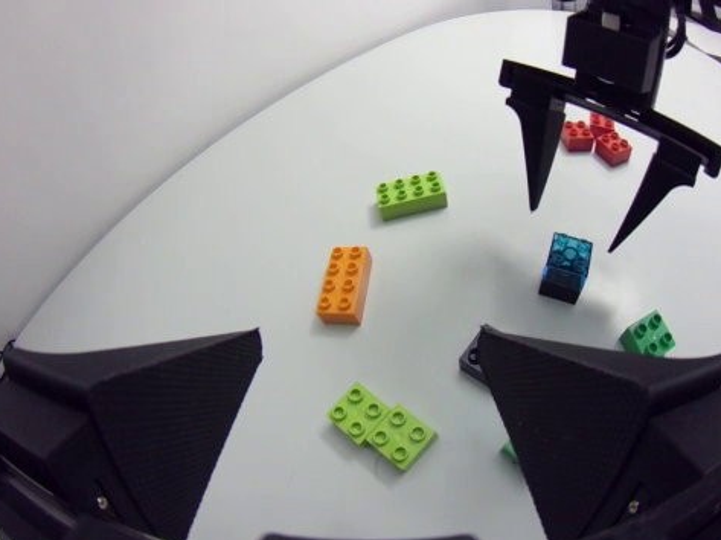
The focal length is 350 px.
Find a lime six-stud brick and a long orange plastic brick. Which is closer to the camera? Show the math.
Lime six-stud brick: at (415, 196), depth ~ 31.0 cm
Long orange plastic brick: at (340, 305), depth ~ 25.3 cm
Comparison: 25.3 < 31.0
Closer to the camera: long orange plastic brick
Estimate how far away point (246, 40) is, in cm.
50.9
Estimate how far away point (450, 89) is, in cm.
46.1
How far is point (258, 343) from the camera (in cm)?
10.8
